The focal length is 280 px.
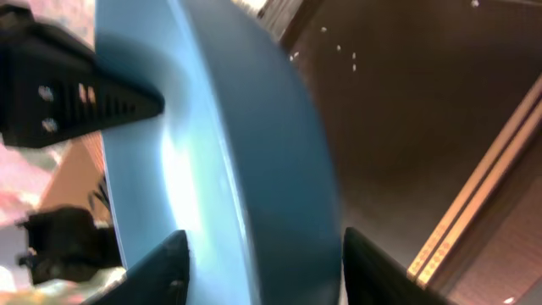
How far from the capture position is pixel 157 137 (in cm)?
21.2

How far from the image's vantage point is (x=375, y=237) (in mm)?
266

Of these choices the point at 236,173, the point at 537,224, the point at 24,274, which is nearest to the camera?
the point at 236,173

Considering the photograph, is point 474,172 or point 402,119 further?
point 402,119

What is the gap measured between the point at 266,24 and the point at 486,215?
0.309 m

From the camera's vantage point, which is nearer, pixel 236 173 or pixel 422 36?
pixel 236 173

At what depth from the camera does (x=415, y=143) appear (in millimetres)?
265

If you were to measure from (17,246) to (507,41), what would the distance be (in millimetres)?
542

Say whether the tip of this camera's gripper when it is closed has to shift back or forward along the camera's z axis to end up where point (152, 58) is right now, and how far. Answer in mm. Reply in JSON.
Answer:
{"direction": "forward", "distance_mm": 77}

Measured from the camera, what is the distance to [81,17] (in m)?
0.704

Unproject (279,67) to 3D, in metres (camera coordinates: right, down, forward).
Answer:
(0.004, -0.030, 0.098)

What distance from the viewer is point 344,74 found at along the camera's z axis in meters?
0.322

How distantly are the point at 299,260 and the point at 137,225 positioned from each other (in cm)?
17.8

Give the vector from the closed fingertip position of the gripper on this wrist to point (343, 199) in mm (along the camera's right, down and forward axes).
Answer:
(80, 17, 197)

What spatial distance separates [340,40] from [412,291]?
0.325 m

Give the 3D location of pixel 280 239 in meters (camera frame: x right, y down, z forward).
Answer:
(0.003, 0.024, 0.075)

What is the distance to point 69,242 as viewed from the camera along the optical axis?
1.128 feet

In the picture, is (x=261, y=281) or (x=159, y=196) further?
(x=159, y=196)

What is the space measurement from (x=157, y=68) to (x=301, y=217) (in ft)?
0.478

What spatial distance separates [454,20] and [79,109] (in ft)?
1.090

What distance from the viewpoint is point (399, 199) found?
0.262 metres

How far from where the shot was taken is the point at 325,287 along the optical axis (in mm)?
85

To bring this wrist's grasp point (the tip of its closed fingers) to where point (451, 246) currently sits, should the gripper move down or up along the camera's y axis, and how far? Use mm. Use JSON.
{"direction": "down", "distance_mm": 45}

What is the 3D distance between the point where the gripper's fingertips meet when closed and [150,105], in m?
0.134

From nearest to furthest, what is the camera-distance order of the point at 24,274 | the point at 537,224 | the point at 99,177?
the point at 537,224 < the point at 24,274 < the point at 99,177

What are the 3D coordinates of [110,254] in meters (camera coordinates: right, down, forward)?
(-0.224, 0.147, 0.387)

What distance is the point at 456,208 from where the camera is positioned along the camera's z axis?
234mm
